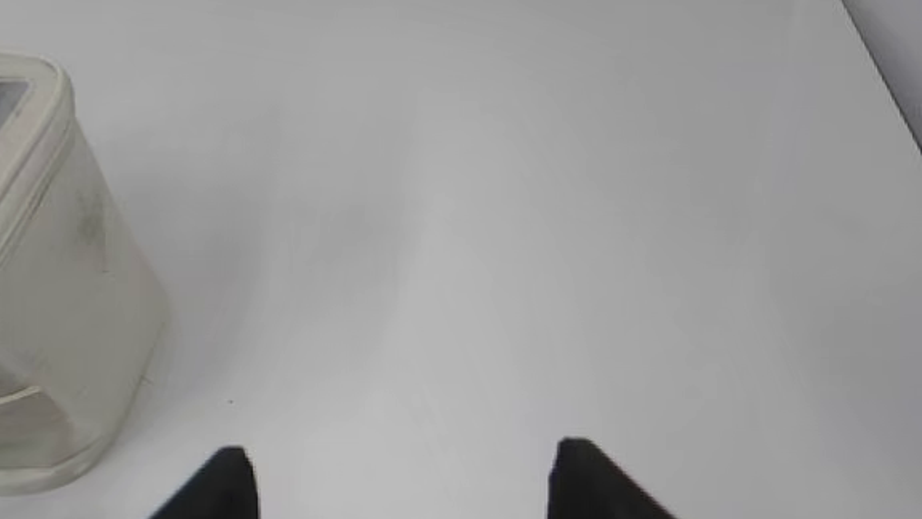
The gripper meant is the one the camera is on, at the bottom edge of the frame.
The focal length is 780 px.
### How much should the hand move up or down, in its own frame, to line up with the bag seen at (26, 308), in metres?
Shift 0.037 m down.

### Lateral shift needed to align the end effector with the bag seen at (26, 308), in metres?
It's 0.139 m to the left.

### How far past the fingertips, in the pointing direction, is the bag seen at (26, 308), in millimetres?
179 mm more.

